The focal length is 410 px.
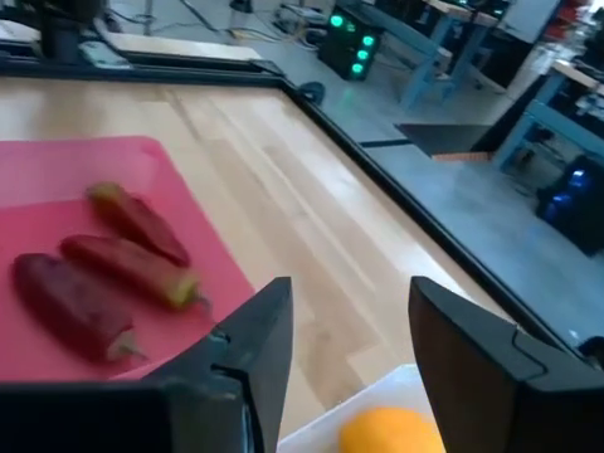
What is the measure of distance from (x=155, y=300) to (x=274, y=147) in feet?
1.124

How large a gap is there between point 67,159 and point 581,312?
2.417 metres

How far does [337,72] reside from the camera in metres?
3.698

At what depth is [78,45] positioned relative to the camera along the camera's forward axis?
0.611m

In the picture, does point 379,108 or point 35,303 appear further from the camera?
point 379,108

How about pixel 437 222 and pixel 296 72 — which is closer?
pixel 437 222

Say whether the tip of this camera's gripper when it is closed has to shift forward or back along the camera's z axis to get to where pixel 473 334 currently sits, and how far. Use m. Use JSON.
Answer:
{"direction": "back", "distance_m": 0.035}

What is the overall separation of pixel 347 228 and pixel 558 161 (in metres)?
3.004

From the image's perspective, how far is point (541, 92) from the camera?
2751 millimetres

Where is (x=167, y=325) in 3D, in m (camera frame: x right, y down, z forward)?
(-0.114, 0.084, 0.354)

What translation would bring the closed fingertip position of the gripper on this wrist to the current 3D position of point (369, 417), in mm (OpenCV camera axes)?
(34, 119, 185)

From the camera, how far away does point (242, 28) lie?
3666 millimetres

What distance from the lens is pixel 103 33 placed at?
69.8cm

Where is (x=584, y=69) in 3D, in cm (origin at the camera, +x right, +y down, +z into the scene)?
(171.4, -95.1, 240.6)

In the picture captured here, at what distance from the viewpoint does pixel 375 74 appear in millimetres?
3889

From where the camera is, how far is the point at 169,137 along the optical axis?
1.858ft

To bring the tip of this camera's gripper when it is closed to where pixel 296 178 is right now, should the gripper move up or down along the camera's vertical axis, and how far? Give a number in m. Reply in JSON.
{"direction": "up", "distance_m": 0.087}

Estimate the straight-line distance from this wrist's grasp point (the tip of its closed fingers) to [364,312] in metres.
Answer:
0.337

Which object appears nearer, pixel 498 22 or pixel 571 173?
pixel 571 173

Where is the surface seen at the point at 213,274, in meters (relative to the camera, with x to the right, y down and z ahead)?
(-0.079, 0.043, 0.372)

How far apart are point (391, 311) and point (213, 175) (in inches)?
10.93

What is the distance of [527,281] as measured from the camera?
2.128m

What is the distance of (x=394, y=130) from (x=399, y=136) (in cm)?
7.6

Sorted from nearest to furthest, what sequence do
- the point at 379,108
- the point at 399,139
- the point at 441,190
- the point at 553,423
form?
the point at 553,423 → the point at 441,190 → the point at 399,139 → the point at 379,108

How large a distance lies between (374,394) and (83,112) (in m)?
0.507

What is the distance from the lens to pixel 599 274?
2.395 meters

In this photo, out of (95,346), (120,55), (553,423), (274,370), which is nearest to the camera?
(553,423)
